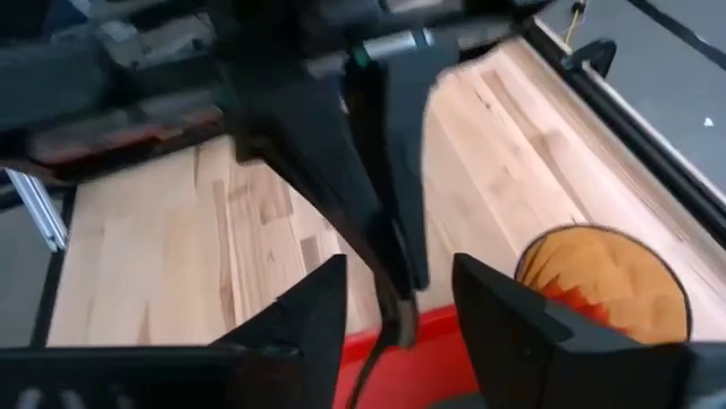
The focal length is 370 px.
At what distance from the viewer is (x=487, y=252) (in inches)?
15.80

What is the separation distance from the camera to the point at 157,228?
0.493 m

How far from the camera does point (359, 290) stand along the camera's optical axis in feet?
1.317

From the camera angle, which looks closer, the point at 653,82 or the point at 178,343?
the point at 178,343

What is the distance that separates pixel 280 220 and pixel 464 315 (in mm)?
395

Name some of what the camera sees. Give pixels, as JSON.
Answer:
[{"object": "spoon", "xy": [390, 324]}]

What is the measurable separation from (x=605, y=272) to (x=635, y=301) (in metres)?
0.022

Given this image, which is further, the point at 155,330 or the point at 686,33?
the point at 686,33

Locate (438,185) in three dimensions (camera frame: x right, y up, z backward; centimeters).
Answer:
(8.6, 2.3, -45.8)

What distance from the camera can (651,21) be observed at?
1.775 metres

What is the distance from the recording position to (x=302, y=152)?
107mm

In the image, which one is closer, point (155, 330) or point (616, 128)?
point (155, 330)

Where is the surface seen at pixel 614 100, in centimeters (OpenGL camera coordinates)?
(31.3, 13.2, -46.7)

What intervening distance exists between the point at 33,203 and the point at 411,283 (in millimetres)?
597

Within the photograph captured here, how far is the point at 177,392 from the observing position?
0.036 m

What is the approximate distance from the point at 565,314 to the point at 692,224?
1.411 feet

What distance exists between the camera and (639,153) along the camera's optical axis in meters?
0.429

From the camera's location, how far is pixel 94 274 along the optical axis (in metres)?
0.469
